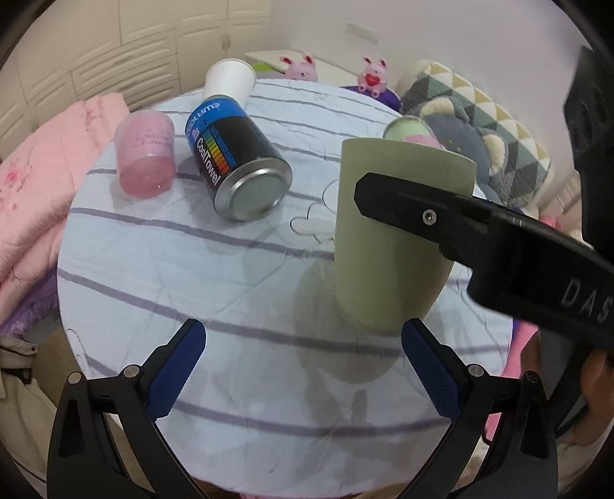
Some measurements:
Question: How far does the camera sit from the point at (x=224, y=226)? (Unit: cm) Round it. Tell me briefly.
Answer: The range from the camera to the point at (x=224, y=226) is 18 centimeters.

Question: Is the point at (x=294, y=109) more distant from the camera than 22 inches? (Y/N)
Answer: N

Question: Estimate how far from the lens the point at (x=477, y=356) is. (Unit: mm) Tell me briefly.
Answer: From the viewpoint of this photo, the point at (x=477, y=356) is 151 millimeters away.

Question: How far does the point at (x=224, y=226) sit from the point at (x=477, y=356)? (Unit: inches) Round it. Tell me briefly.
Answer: The point at (x=477, y=356) and the point at (x=224, y=226) are 10 inches apart.

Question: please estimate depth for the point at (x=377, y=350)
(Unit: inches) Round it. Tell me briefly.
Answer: The point at (x=377, y=350) sits 6 inches from the camera.

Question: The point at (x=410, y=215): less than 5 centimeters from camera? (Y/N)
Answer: N

